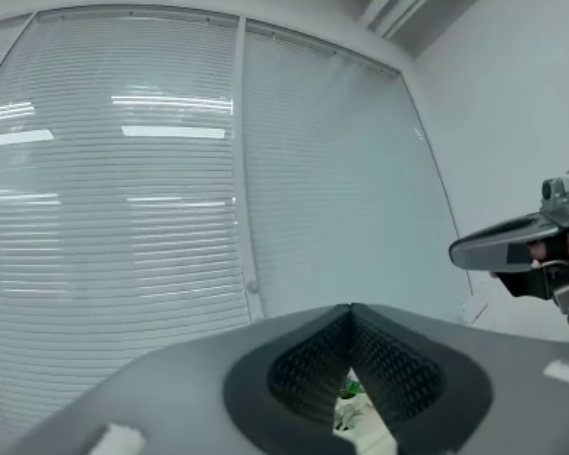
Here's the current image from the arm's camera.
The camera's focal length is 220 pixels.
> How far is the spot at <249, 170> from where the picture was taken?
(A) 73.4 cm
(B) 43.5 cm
(A) 73.4 cm
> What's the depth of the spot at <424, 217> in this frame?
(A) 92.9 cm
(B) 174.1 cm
(A) 92.9 cm
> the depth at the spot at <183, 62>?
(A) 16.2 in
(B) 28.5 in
(B) 28.5 in
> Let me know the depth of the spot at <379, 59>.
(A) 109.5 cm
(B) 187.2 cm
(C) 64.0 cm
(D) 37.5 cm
(A) 109.5 cm
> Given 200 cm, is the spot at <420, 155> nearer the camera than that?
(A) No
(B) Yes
(B) Yes
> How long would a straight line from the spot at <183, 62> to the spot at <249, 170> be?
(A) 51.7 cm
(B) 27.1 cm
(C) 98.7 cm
(A) 51.7 cm
